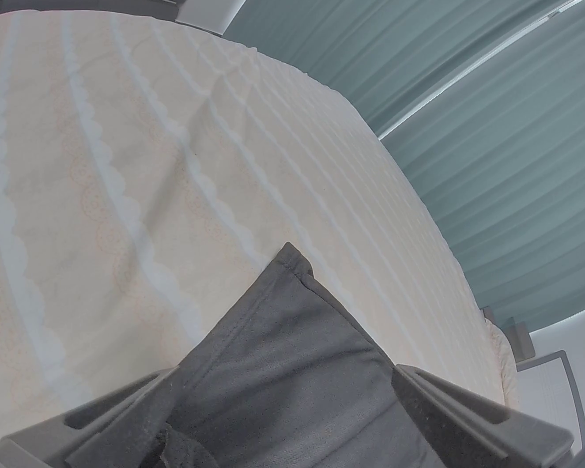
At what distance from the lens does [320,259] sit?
24.9cm

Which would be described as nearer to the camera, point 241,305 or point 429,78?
point 241,305

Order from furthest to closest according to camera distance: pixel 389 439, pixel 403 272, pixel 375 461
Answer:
1. pixel 403 272
2. pixel 389 439
3. pixel 375 461

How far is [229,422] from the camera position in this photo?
0.342ft

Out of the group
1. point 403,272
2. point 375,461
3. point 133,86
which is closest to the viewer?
point 375,461

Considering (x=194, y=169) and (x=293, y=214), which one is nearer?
(x=194, y=169)

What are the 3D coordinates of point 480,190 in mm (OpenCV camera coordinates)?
(1109, -280, 1139)

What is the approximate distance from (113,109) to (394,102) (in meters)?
1.486

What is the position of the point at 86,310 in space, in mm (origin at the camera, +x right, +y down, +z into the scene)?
(-110, 38, 91)

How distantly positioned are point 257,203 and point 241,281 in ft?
0.290

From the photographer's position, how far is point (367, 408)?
0.565 ft

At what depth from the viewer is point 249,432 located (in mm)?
107

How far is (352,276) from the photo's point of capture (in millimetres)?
276

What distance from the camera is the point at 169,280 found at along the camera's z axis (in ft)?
0.437

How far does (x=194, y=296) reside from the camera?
139 mm

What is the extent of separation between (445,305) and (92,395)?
70.2 centimetres

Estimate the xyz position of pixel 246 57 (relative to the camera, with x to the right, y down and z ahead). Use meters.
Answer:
(-0.103, -0.416, 0.463)

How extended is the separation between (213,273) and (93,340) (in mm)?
88

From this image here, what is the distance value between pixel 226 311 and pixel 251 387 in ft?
0.174

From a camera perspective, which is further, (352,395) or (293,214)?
(293,214)

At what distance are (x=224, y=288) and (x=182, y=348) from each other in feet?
0.168

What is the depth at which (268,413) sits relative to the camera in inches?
4.78

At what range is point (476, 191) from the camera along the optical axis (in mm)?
1152
